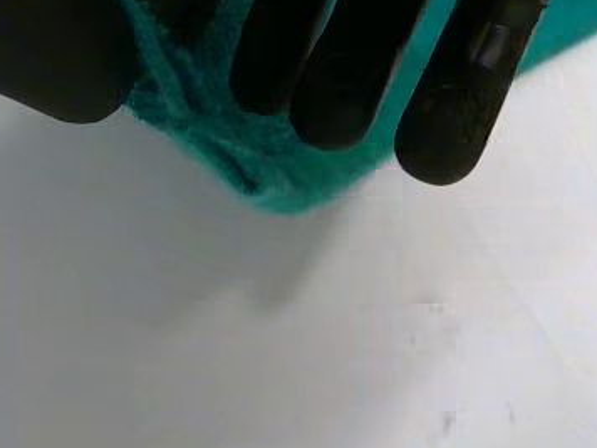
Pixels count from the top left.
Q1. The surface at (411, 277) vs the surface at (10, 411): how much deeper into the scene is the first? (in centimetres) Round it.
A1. 7 cm

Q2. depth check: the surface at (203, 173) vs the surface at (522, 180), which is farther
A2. the surface at (522, 180)

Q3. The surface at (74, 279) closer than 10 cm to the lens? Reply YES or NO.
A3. NO

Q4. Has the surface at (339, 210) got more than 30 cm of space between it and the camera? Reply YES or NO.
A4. NO

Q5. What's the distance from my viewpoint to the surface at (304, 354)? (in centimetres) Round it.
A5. 18 cm

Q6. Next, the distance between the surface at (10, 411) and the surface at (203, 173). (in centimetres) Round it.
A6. 7 cm

